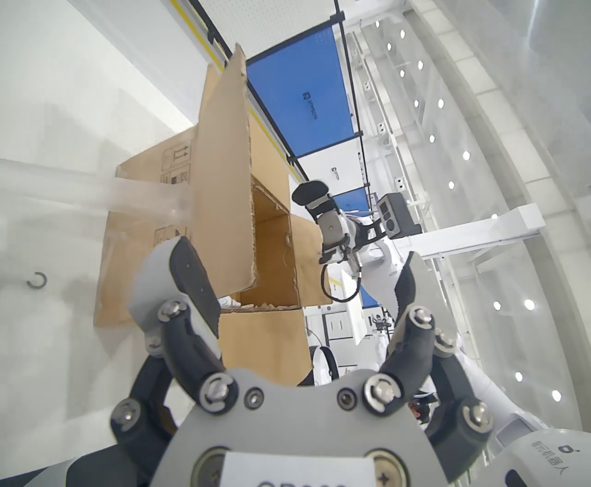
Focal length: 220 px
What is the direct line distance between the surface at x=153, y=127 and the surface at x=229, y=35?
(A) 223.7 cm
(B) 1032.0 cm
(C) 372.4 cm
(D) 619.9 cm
A
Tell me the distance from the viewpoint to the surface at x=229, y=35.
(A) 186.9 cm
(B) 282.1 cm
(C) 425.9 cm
A
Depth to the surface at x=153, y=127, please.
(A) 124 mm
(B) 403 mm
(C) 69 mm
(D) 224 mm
B
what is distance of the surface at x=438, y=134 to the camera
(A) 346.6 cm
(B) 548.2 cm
B
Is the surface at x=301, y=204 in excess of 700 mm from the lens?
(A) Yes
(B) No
B
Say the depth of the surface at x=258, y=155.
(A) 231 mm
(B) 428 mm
B
